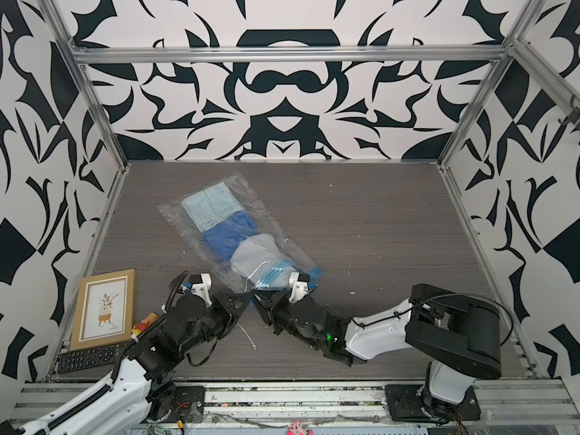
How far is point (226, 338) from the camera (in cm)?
75.1
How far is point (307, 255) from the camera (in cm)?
96.1
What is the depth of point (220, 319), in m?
0.715
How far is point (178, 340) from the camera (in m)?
0.616
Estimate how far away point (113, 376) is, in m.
0.547
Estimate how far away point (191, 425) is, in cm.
72.5
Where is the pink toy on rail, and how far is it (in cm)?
(297, 432), 71.2 cm
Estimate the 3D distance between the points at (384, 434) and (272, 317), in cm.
34.2
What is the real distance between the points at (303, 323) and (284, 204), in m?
0.524
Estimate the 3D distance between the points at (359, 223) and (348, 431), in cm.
55.3
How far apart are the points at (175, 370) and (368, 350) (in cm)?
34.6
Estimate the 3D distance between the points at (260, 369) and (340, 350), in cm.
25.7
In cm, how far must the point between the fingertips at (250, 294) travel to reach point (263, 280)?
4.6
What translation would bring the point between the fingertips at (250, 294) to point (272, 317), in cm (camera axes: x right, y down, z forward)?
5.2, 2.5, -8.8
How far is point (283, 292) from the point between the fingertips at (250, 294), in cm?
10.9
